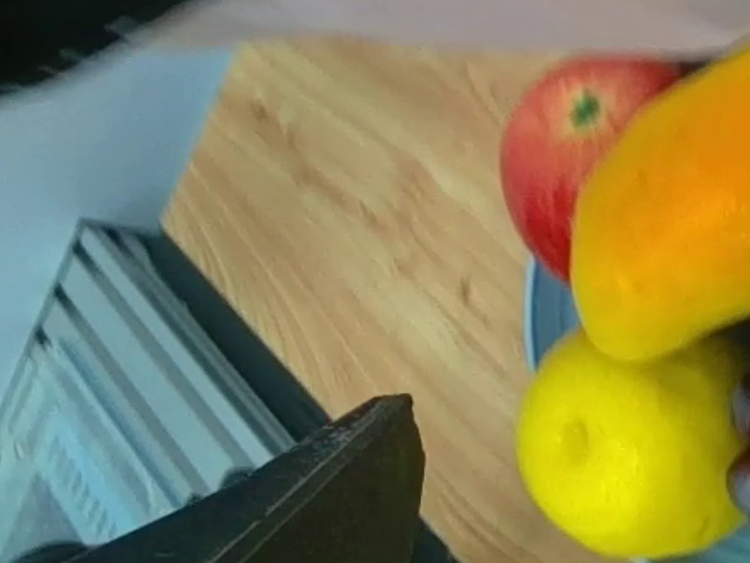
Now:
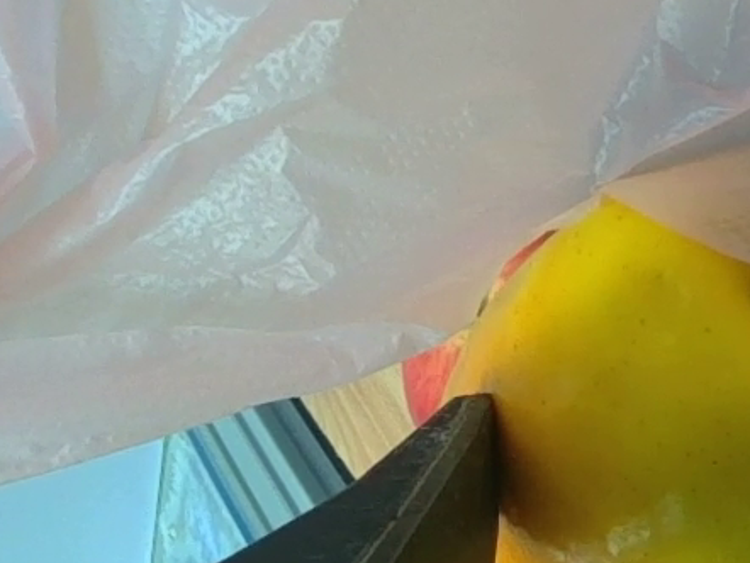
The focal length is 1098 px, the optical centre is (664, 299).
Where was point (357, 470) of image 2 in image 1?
[290, 360]
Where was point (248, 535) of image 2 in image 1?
[128, 440]
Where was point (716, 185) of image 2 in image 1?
out of view
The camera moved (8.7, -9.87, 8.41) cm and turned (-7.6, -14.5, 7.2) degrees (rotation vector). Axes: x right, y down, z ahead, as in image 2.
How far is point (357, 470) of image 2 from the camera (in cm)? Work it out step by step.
Same point in image 1: (290, 360)
Lens distortion: small
Without the rotation = (290, 360) rotated by (7.6, 14.5, -7.2) degrees = (582, 241)
Parallax in y = 241 - 470 = -229 px
Pixels from centre = 241 - 299 = -58 px
Depth = (focal length · move down - pixels from centre · move ahead) / parallax = (1098 · (-9.87) - (-58) · 8.41) / (-229) = (-10837.26 - (-487.78)) / (-229) = -10349.48 / (-229) = 45.2 cm
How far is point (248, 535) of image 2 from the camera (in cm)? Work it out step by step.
Same point in image 1: (128, 440)
Lens distortion: small
Without the rotation = (128, 440) rotated by (7.6, 14.5, -7.2) degrees = (454, 331)
Parallax in x = 454 - 248 = 206 px
Pixels from centre = 454 - 664 = -210 px
Depth = (focal length · move right - pixels from centre · move ahead) / parallax = (1098 · 8.7 - (-210) · 8.41) / 206 = (9552.6 - (-1766.1)) / 206 = 11318.7 / 206 = 54.9 cm
